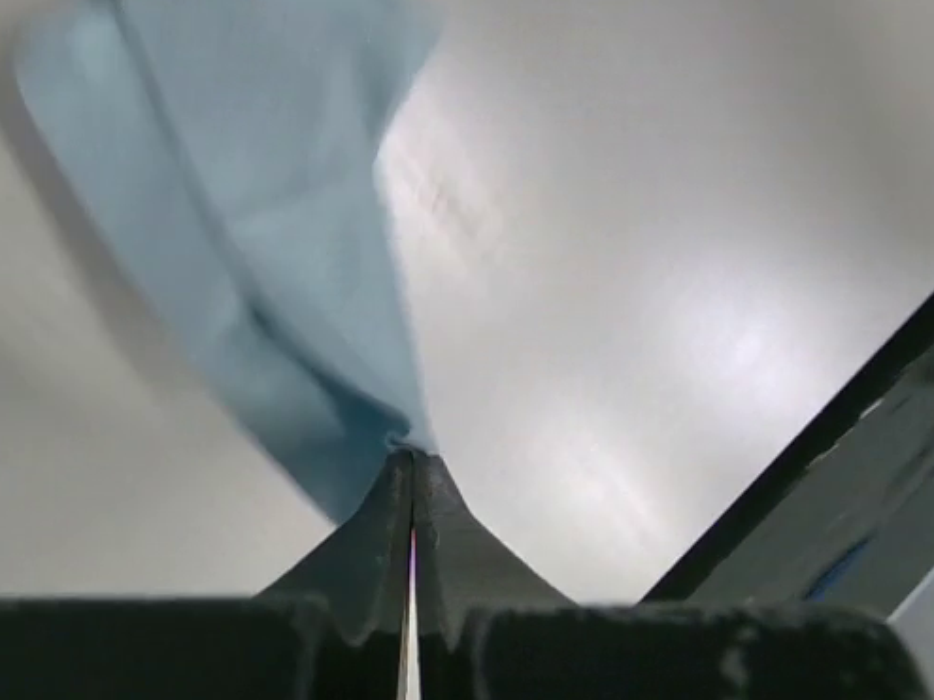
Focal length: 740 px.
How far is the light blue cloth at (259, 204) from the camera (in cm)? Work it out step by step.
Physical size ≈ 7.2 cm
Opposite edges: (141, 292), (404, 98)
Size in pixels = √((404 − 141)² + (292 − 98)²) = 327 px
Depth = focal length × physical size ÷ size in pixels = 740 × 7.2 ÷ 327 = 16.3 cm
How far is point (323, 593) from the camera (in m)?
0.08
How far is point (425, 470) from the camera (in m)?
0.13
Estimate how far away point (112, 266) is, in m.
0.15
